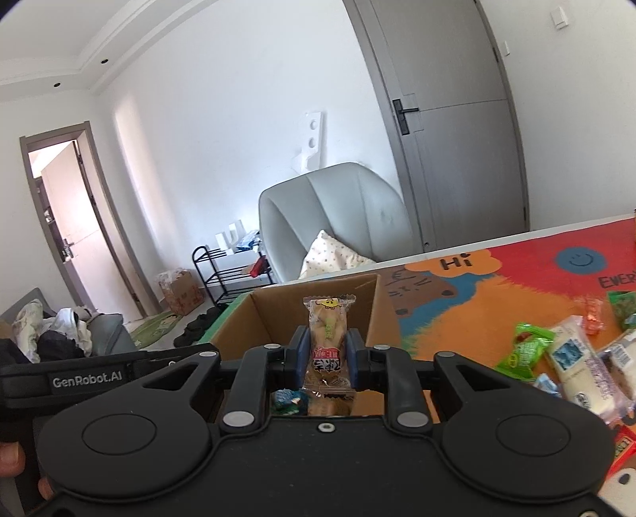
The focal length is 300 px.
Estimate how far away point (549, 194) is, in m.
1.300
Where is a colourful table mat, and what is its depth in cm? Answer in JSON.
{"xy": [477, 302], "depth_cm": 35.6}
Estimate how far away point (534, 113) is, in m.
1.182
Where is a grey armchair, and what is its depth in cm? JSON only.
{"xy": [341, 214], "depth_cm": 95.9}
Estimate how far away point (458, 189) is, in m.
1.765
